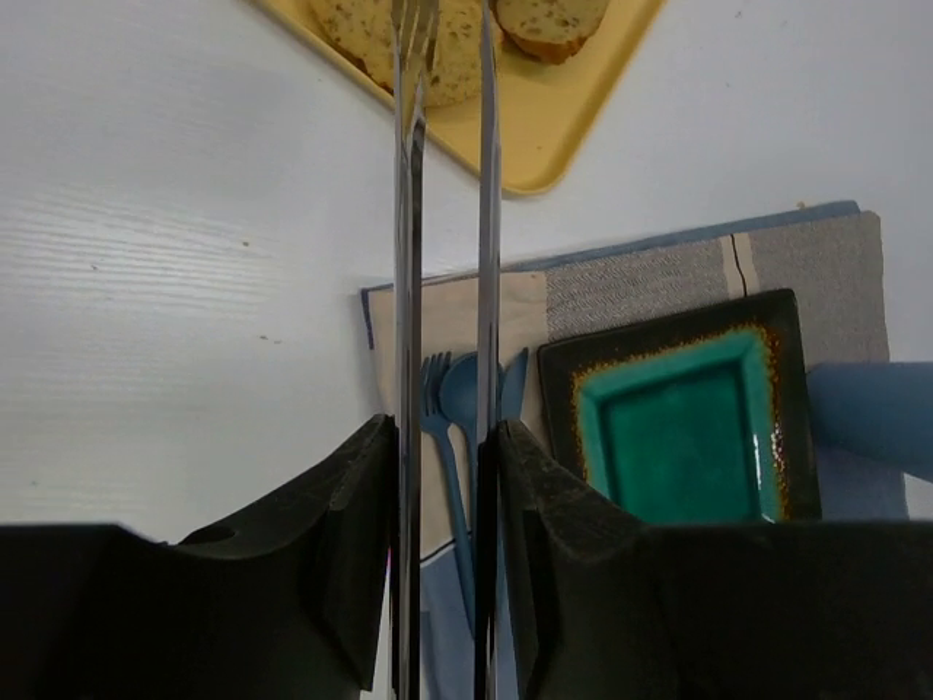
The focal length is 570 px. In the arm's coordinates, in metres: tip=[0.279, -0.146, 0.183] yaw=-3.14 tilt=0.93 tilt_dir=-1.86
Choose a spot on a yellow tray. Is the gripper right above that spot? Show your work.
Yellow tray: at (548, 102)
Going straight down, the gripper lands at: (344, 385)
Error right in the image: about 0.121 m
Error up in the image: about 0.168 m
Image right, in the arm's axes = (cos(yaw), sin(yaw)) = (cos(-3.14), sin(-3.14)) = (-1.000, -0.002)
Image up, in the arm's axes = (-sin(yaw), cos(yaw)) = (0.002, -1.000)
Move = error right * image right + error up * image up = 0.121 * (-1.000, -0.002) + 0.168 * (0.002, -1.000) = (-0.121, -0.168) m
New position = tip + move = (0.279, -0.146) + (-0.121, -0.168) = (0.158, -0.314) m
Length of the move = sqrt((-0.121)^2 + (-0.168)^2) = 0.207 m
Lined up (within 0.02 m)? 0.207 >= 0.02, so no
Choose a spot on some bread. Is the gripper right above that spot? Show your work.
Bread: at (548, 29)
Going straight down, the gripper lands at: (344, 385)
Error right in the image: about 0.101 m
Error up in the image: about 0.189 m
Image right, in the arm's axes = (cos(yaw), sin(yaw)) = (cos(-3.14), sin(-3.14)) = (-1.000, -0.002)
Image up, in the arm's axes = (-sin(yaw), cos(yaw)) = (0.002, -1.000)
Move = error right * image right + error up * image up = 0.101 * (-1.000, -0.002) + 0.189 * (0.002, -1.000) = (-0.101, -0.189) m
New position = tip + move = (0.279, -0.146) + (-0.101, -0.189) = (0.178, -0.335) m
Length of the move = sqrt((-0.101)^2 + (-0.189)^2) = 0.214 m
Lined up (within 0.02 m)? 0.214 >= 0.02, so no
